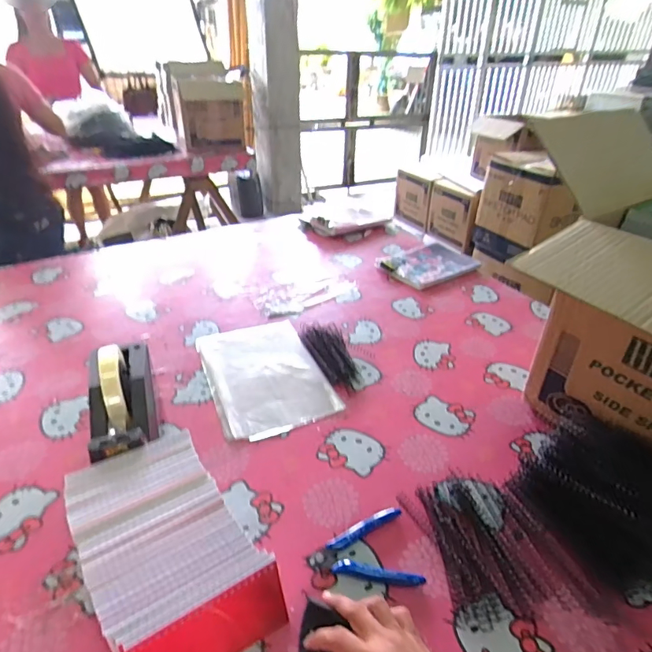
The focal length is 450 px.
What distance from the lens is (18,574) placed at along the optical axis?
0.46 metres

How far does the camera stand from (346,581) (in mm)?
463

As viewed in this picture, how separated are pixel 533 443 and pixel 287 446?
1.138 ft

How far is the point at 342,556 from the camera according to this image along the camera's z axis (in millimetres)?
485

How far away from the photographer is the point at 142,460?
489 mm

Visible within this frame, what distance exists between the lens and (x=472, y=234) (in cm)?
208.0

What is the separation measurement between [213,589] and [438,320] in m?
0.64

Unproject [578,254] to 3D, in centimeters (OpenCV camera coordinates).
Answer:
(27.0, -7.6, 47.7)

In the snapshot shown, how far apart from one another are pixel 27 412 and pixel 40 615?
1.026 ft

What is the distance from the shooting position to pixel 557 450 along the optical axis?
53.8 centimetres

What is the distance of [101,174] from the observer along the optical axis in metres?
1.84

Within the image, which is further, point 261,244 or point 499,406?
point 261,244

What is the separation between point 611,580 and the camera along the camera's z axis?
451mm

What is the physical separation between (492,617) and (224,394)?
0.44m

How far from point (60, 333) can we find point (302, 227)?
26.82 inches

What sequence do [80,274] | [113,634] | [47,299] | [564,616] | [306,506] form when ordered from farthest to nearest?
[80,274] > [47,299] > [306,506] > [564,616] > [113,634]

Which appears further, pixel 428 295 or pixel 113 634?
pixel 428 295

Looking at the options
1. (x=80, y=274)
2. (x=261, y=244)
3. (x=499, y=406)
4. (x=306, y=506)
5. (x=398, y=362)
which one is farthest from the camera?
(x=261, y=244)

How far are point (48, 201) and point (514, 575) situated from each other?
5.609 feet

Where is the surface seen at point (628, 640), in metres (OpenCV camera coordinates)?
(0.284, 0.295, 0.419)

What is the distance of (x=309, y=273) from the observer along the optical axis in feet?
3.43

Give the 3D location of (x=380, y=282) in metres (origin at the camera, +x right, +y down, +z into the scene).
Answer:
(0.124, -0.099, 1.009)

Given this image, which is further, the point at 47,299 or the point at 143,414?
the point at 47,299
